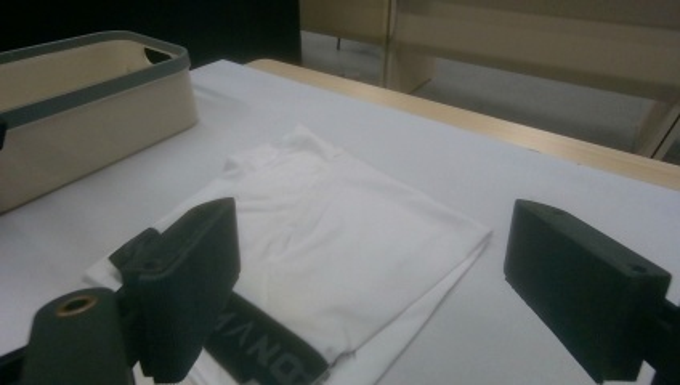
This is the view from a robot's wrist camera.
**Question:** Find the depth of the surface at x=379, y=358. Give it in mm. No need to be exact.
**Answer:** 216

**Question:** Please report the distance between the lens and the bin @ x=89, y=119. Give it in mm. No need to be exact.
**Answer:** 346

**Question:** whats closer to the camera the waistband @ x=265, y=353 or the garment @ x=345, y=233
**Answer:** waistband

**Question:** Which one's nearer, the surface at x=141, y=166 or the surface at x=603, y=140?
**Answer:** surface at x=141, y=166

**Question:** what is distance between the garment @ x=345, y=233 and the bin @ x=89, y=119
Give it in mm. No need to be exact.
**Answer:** 281

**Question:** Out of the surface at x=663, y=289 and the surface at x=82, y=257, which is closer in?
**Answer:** surface at x=663, y=289

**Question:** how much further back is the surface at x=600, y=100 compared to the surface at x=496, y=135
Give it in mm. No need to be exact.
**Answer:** 1623

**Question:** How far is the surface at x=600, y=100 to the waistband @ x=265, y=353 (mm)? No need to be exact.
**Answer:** 2570

